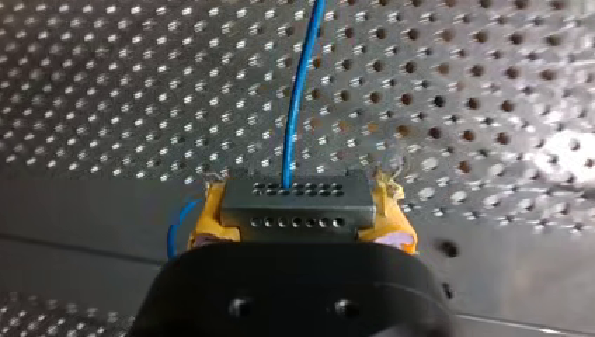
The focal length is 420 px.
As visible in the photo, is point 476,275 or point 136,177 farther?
point 136,177

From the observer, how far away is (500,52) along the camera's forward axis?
26.3 centimetres

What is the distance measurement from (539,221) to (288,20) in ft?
0.696

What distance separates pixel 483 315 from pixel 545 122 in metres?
0.135

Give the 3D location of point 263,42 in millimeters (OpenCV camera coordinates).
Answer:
(-25, -96, 295)

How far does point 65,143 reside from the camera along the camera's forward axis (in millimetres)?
349

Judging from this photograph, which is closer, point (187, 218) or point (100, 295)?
point (187, 218)

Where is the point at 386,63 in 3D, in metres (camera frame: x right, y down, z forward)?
(0.058, -0.077, 0.279)

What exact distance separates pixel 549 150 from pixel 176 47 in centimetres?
26.4

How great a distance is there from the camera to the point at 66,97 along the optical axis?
341mm

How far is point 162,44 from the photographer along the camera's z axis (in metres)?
0.314

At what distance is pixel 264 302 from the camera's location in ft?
0.249

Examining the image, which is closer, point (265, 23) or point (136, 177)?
point (265, 23)

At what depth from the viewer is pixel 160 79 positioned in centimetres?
31.9

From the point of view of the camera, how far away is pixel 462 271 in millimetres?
291

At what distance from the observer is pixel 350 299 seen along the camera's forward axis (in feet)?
0.251

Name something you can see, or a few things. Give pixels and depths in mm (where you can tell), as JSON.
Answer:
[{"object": "blue cable", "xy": [299, 91]}, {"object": "dark connector", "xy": [295, 211], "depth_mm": 117}]

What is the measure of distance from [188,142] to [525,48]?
0.237m
